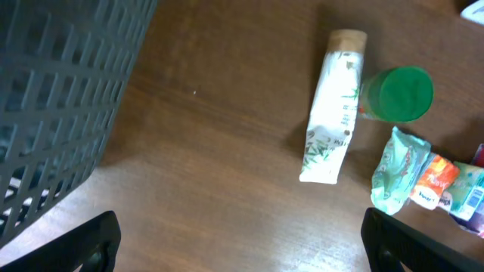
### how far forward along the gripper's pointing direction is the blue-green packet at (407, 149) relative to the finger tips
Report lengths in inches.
8.9 in.

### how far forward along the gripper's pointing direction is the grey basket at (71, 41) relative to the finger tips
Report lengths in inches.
4.4 in.

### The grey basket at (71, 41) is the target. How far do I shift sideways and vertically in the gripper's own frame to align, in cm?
In gripper coordinates, pointing the fingers straight at the grey basket at (71, 41) calls for a shift of 11.9 cm to the left and 5.7 cm up.

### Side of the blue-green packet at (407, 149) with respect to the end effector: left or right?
That's right.

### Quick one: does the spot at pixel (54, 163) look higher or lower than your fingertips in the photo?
In the photo, the spot at pixel (54, 163) appears higher than the fingertips.

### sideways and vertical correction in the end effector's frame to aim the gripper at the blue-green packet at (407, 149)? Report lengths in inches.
It's 9.0 in to the right and 3.7 in down.

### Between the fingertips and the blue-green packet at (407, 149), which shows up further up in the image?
The blue-green packet at (407, 149) is further up in the image.

